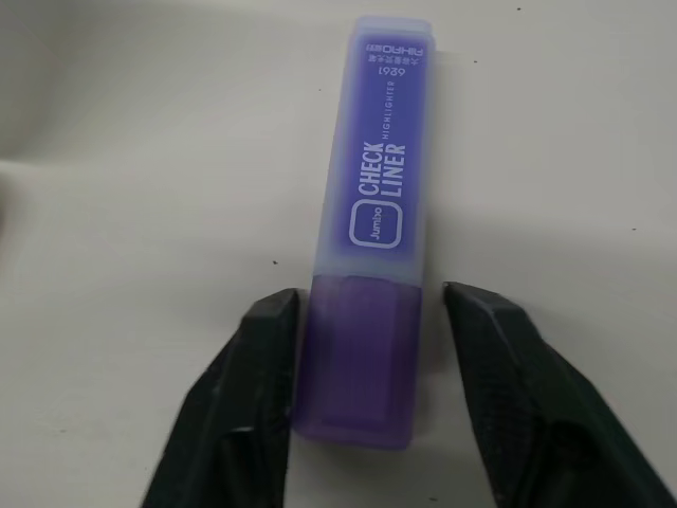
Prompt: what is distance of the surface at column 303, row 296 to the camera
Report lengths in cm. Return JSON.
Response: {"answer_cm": 10.8}

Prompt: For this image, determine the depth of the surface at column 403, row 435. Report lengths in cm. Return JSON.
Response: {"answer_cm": 8.4}

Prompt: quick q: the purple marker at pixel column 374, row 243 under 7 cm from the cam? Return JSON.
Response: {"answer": false}

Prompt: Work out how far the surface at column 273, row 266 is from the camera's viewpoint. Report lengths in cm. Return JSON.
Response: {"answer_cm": 11.2}

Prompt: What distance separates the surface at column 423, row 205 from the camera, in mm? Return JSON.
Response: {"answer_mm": 100}

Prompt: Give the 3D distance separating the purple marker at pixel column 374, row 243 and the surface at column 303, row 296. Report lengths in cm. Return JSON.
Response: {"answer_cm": 2.5}

